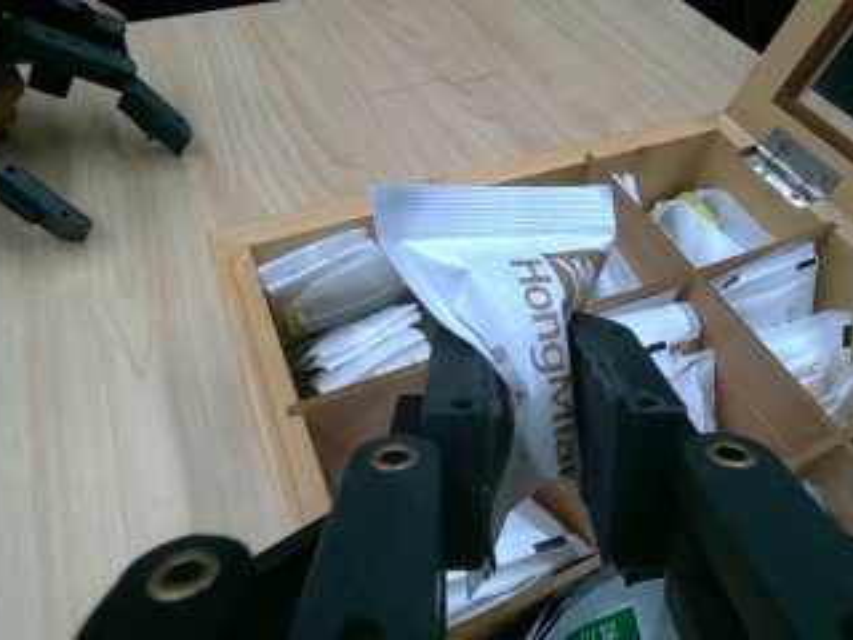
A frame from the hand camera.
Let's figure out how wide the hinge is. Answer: Looks like 1.8 cm.
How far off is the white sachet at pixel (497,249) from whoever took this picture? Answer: About 9.9 cm from the camera.
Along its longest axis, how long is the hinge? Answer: 3.6 cm, roughly.
